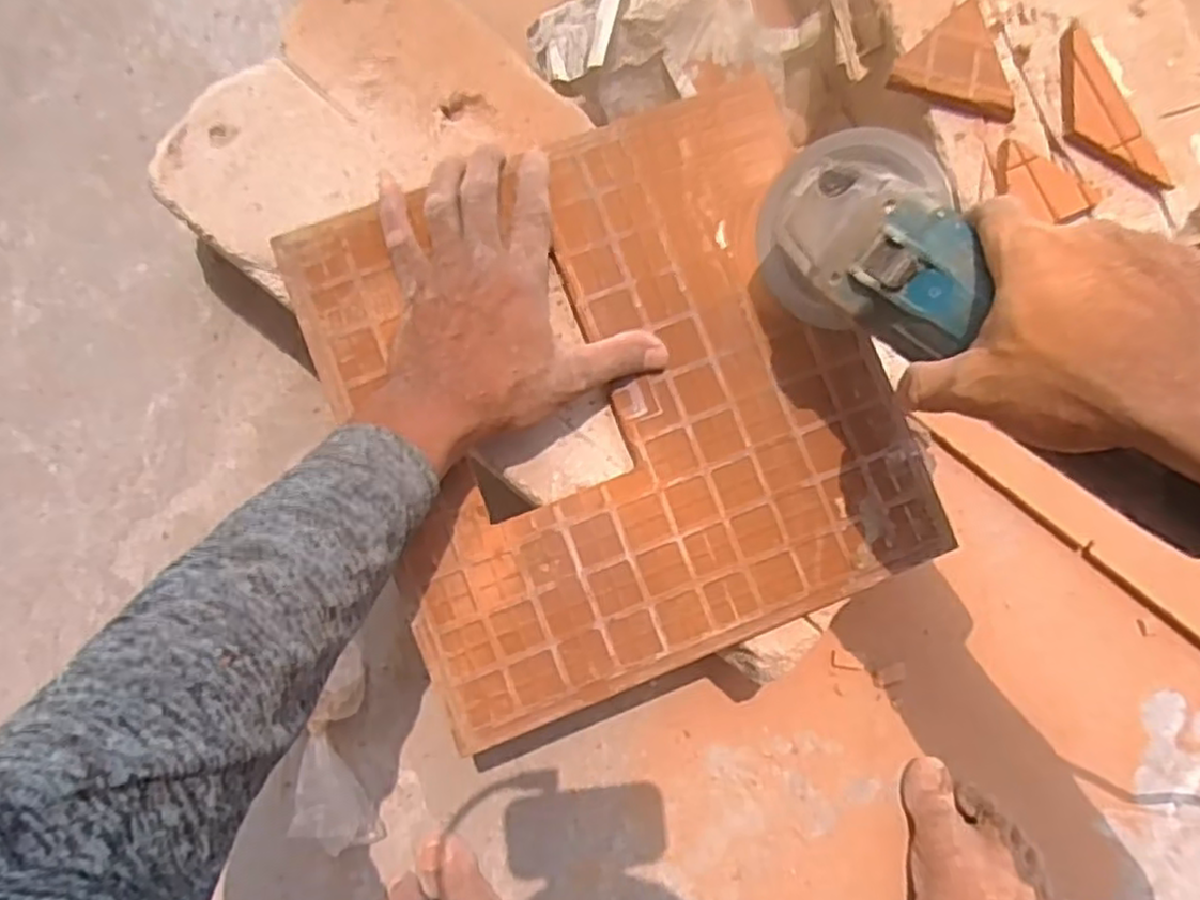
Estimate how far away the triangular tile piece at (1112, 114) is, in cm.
48.9
